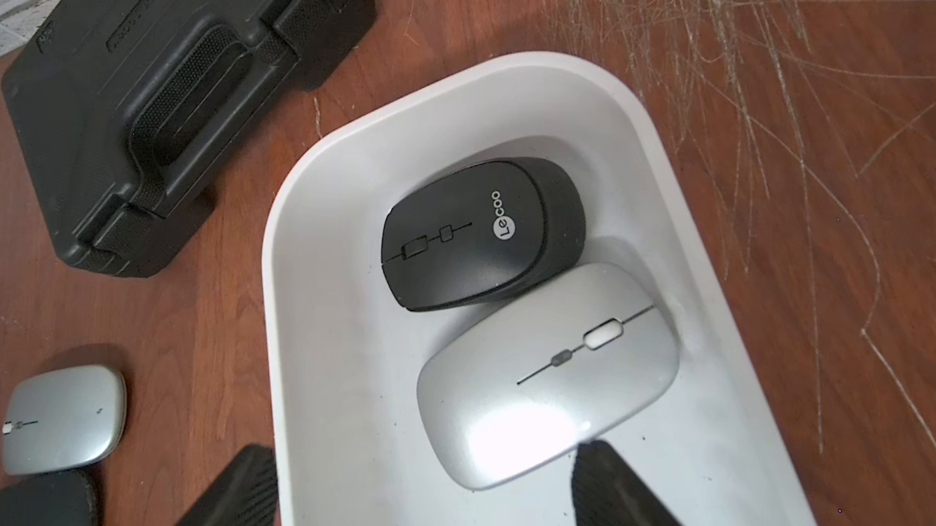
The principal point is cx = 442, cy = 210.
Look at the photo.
**Question:** What are the components, in m, of the vector that starts at the fingertips and ends at the grey mouse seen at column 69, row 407? Use camera axes x right, y forward, z up.
**Answer:** (-0.227, 0.203, -0.071)

**Question:** Vector, fingertips to the scroll wheel, camera axes x right, y forward, z up, m.
**Answer:** (0.067, 0.091, 0.001)

